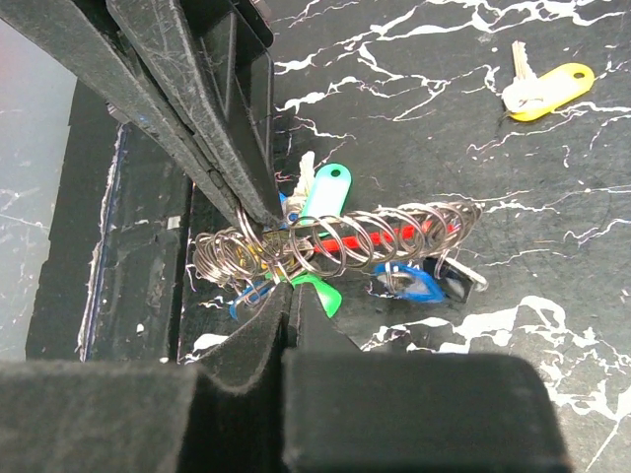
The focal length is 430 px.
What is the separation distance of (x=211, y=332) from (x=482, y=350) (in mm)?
154

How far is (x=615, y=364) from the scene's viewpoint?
0.623 ft

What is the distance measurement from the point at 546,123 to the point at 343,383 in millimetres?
252

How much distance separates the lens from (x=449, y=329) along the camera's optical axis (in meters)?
0.217

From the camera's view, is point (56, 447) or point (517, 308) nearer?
point (56, 447)

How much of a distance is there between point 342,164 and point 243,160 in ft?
0.480

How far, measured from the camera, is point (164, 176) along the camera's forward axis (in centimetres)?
31.6

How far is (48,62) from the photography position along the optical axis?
1.351ft

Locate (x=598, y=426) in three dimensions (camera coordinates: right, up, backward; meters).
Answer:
(0.124, -0.083, -0.184)

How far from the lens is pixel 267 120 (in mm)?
159

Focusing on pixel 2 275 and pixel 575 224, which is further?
pixel 2 275

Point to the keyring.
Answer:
[360, 236]

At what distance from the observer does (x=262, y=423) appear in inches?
2.58

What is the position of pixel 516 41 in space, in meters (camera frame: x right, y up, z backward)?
(0.122, 0.118, -0.259)

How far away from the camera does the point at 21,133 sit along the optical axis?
387 millimetres

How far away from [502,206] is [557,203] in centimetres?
2.7

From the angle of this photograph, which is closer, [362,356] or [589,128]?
[362,356]

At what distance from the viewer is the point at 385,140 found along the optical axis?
265 millimetres
